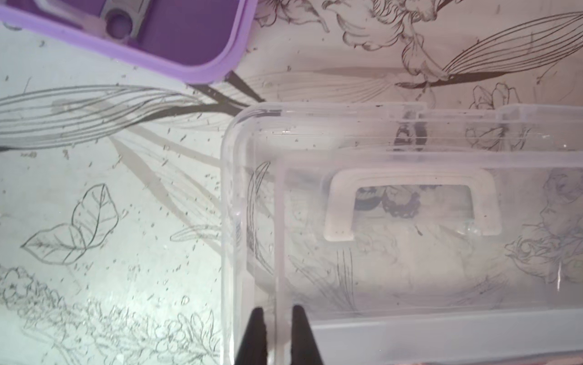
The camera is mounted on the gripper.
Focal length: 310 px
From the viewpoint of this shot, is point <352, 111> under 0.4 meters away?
Yes
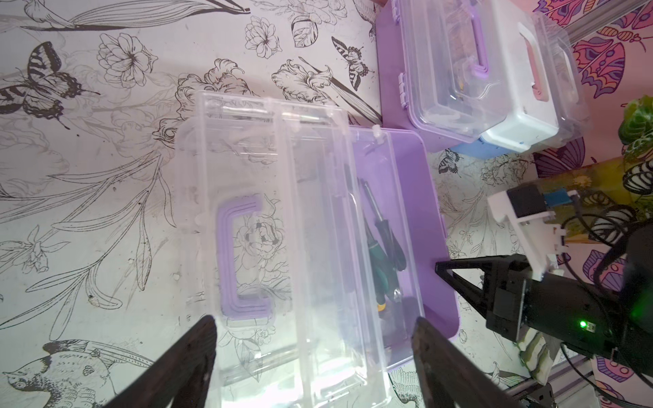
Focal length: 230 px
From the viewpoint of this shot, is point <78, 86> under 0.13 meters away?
No
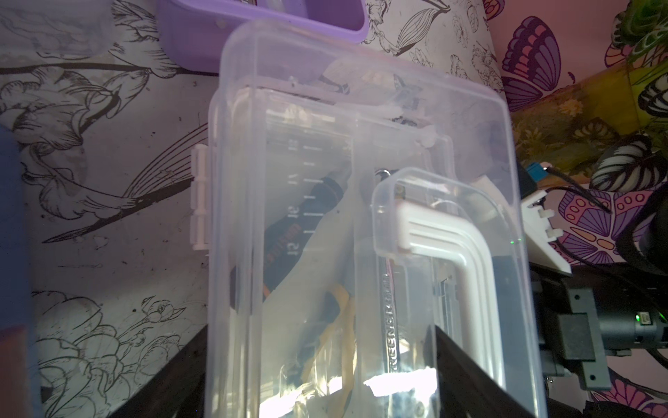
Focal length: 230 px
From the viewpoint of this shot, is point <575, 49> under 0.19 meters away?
No
